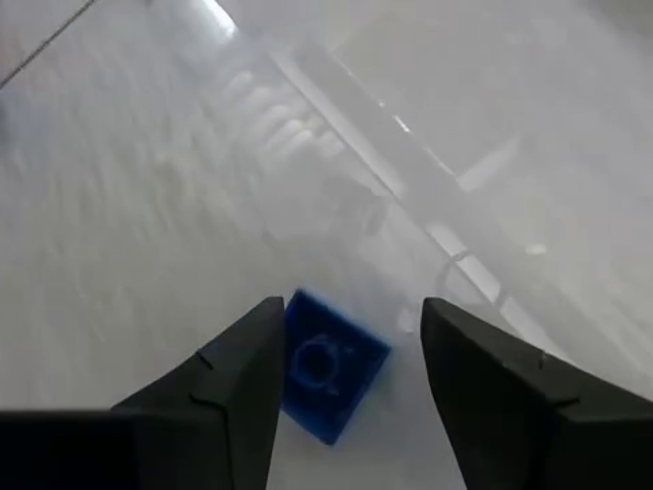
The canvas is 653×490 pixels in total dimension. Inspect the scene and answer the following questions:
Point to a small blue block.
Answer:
(327, 366)

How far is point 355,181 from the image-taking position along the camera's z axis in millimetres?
167

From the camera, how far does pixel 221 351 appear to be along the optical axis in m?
0.074

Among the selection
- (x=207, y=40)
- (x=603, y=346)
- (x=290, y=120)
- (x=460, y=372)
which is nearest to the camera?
(x=460, y=372)

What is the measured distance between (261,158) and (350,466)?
0.388 feet

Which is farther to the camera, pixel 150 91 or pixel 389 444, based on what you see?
pixel 150 91

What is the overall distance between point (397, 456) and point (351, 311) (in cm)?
4.9

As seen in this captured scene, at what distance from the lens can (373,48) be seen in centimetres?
17.8

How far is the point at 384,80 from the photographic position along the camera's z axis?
0.173m

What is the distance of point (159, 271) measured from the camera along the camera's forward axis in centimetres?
18.0

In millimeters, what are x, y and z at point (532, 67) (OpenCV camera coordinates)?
(73, -63, 159)

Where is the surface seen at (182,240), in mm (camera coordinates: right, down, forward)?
(-60, -2, 181)

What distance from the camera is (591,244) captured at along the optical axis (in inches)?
5.57

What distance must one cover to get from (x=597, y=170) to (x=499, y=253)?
0.041 m

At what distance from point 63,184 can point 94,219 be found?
2.9 centimetres

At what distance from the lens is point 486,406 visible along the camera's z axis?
76 millimetres

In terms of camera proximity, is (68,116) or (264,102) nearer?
(264,102)

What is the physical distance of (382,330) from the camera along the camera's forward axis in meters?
0.152
